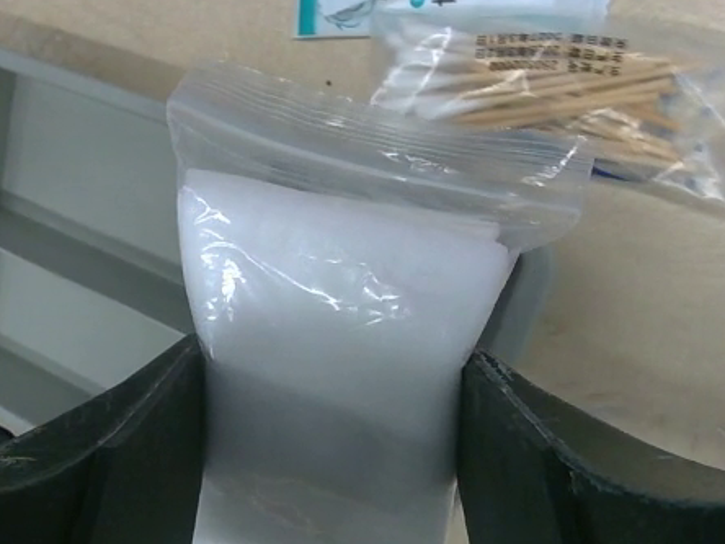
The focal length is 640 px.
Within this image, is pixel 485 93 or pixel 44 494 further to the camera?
pixel 485 93

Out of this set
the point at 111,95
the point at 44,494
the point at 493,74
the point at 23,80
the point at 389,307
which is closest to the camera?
the point at 44,494

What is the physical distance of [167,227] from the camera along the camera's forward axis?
9.83 inches

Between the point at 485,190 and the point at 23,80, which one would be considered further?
the point at 23,80

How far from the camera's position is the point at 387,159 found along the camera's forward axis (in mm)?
138

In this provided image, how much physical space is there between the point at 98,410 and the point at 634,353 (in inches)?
6.42

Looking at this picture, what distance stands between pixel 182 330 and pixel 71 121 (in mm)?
102

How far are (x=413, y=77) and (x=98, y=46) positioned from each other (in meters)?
0.133

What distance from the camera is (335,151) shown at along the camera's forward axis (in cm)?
13.8

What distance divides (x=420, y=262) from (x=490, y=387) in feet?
0.089

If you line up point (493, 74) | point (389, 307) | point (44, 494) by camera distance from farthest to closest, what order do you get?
point (493, 74)
point (389, 307)
point (44, 494)

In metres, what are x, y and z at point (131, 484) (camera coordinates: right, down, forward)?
(-0.031, 0.029, 0.086)

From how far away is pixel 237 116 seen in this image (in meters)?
0.141

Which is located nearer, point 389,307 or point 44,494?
point 44,494

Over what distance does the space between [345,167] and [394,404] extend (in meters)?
0.050

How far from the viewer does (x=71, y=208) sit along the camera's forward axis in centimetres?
26.4

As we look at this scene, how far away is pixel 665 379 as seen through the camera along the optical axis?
7.86 inches

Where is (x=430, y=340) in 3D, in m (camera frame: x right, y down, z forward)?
(0.013, 0.013, 0.124)

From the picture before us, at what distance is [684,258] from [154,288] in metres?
0.188

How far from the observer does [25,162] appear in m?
0.268

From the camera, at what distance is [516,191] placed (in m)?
0.135

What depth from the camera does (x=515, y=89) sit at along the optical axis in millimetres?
180

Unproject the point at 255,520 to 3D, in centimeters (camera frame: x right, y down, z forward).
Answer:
(-2.4, 5.5, 14.1)
